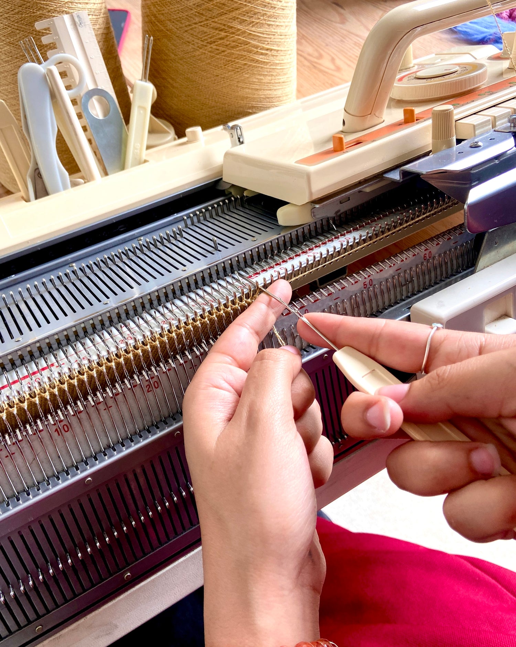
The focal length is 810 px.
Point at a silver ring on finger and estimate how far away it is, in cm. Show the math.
Location: (428, 346)
Edges: (421, 374), (436, 323)
Size in pixels = √((436 - 421)² + (374 - 323)²) = 53 px
Actual size ≈ 1.8 cm
Distance = focal length · actual size / size in pixels = 810 · 1.8 / 53 = 27.5 cm
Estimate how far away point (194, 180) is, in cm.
37.7
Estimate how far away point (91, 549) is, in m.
0.300
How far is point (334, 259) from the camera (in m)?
0.336
